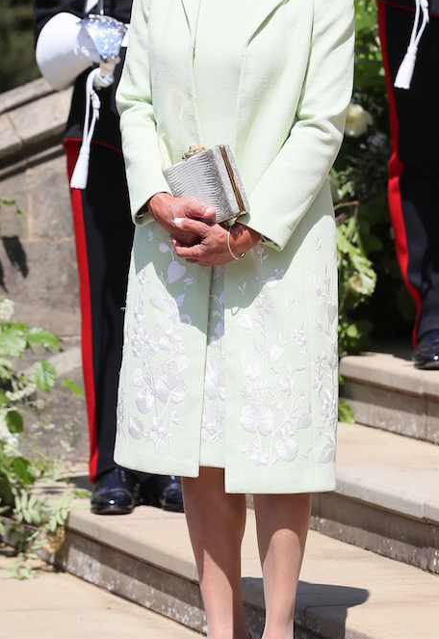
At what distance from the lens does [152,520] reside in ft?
27.6

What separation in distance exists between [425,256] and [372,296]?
1260 mm

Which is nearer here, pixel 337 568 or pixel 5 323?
pixel 337 568

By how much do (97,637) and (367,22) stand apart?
132 inches

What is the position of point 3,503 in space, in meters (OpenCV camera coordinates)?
(-0.64, 0.54, 9.50)

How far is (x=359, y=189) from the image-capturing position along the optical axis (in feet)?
33.7

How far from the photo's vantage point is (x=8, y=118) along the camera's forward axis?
1074cm

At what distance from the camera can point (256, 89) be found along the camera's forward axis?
19.2ft

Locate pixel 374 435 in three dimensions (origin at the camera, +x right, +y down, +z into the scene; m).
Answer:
(0.44, 0.33, 9.06)

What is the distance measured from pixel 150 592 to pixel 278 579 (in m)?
2.17

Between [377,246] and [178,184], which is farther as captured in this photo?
[377,246]

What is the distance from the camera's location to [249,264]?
5843 mm

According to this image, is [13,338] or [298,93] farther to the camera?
[13,338]

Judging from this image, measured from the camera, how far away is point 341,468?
8.01 metres

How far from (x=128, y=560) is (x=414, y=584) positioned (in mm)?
1278

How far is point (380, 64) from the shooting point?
34.3 feet

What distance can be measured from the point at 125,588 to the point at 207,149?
8.74 feet

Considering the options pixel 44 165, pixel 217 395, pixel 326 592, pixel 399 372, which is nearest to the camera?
pixel 217 395

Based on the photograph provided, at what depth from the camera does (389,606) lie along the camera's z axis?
6.72m

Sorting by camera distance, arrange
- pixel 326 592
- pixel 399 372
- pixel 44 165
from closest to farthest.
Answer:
pixel 326 592, pixel 399 372, pixel 44 165

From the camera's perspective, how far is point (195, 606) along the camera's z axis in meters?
7.55

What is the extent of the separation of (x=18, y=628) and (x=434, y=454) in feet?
4.26

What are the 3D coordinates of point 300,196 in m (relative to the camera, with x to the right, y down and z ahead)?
(0.15, -0.22, 5.78)
